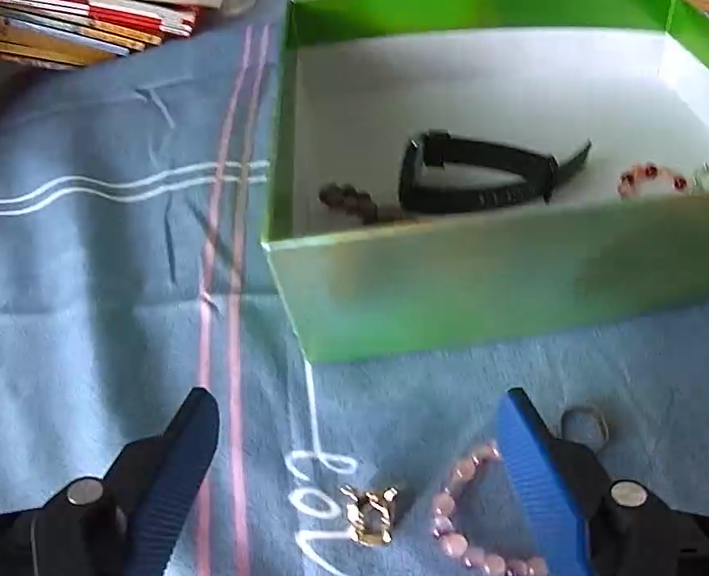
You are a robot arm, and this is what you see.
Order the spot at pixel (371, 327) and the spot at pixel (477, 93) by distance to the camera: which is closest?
The spot at pixel (371, 327)

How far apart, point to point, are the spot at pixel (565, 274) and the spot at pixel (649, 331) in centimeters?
~6.7 centimetres

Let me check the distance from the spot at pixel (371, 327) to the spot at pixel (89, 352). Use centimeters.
~13.6 centimetres

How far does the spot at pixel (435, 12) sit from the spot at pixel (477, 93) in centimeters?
~6.0 centimetres

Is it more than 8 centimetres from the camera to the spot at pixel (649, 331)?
Yes

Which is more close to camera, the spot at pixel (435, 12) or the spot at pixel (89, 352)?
The spot at pixel (89, 352)

